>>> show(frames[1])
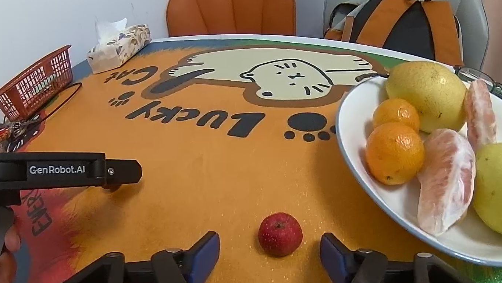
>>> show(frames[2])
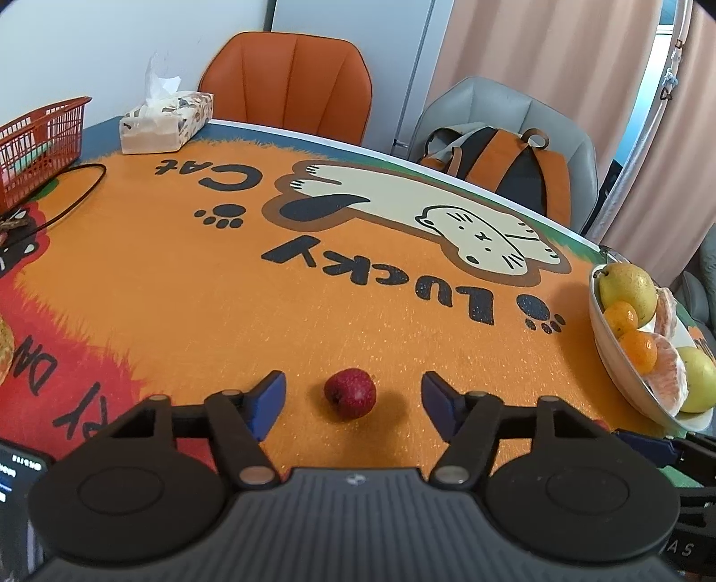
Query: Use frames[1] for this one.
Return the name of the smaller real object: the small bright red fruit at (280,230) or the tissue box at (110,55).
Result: the small bright red fruit
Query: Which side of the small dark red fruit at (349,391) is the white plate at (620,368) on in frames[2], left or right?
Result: right
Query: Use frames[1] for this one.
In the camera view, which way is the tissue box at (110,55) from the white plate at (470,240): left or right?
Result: left
